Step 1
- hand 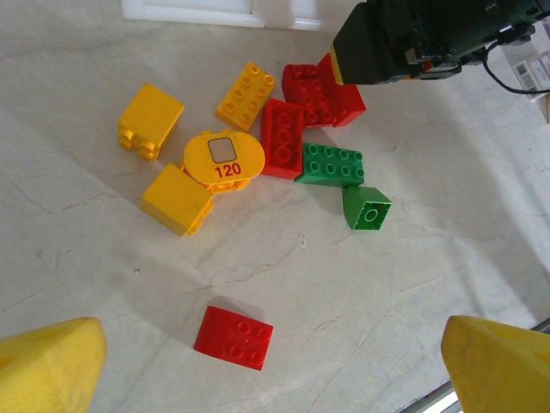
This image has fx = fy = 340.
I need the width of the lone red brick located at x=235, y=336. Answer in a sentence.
The physical width of the lone red brick located at x=235, y=336 comes out to 0.031 metres.
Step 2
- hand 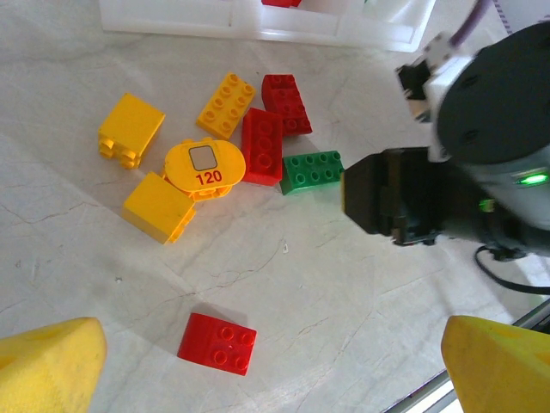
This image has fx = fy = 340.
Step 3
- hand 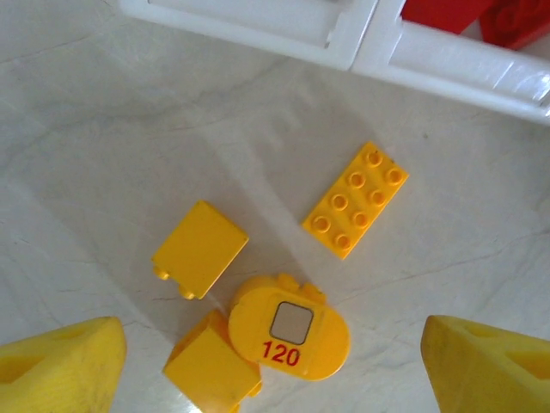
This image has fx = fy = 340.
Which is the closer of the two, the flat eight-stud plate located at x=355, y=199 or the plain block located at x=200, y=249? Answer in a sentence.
Looking at the flat eight-stud plate located at x=355, y=199 and the plain block located at x=200, y=249, what sits nearer the lens is the plain block.
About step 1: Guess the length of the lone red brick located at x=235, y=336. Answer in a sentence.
The real-world length of the lone red brick located at x=235, y=336 comes to approximately 0.051 metres.
